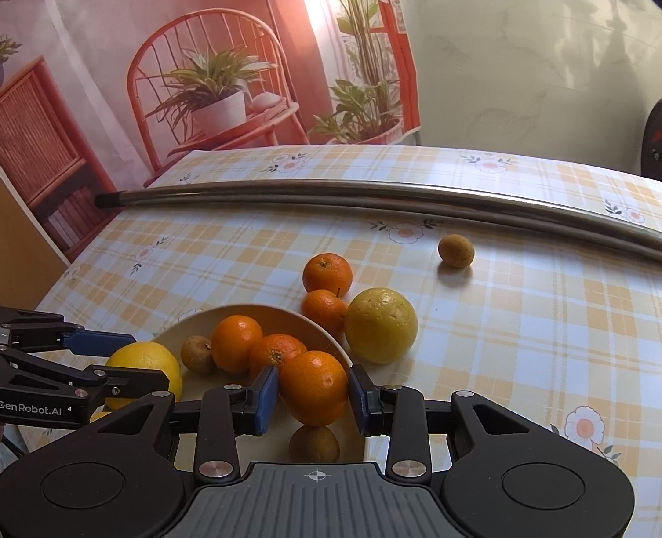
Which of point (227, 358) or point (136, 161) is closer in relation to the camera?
point (227, 358)

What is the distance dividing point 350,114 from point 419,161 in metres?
0.675

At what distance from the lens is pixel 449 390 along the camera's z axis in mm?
184

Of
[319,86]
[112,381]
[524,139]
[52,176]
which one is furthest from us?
[524,139]

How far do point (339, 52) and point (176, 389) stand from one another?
3.188 ft

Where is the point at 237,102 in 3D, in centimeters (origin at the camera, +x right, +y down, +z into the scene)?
(-23.0, -43.0, 73.7)

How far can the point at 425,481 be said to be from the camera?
51 mm

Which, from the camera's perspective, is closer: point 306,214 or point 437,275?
point 437,275

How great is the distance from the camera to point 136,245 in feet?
1.325

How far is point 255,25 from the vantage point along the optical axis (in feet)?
2.133

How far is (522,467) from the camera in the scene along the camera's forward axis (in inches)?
1.89

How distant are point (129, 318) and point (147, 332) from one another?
4.3 centimetres

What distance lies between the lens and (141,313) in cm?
29.9

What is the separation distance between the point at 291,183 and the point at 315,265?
14.4 cm

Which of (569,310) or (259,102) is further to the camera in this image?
(259,102)

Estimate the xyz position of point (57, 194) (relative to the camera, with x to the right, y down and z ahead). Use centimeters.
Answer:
(-62.2, -19.0, 54.5)

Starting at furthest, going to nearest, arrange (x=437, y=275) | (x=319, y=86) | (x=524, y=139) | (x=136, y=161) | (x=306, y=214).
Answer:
(x=524, y=139) > (x=319, y=86) > (x=136, y=161) > (x=306, y=214) > (x=437, y=275)

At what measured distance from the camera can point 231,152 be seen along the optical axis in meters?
0.573

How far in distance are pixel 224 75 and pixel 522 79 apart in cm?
106.5

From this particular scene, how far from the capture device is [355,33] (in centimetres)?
81.2

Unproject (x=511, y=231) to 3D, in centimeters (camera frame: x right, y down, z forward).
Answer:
(16.4, -3.6, 26.5)

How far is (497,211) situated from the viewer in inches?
10.27

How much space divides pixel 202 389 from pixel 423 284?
185 millimetres
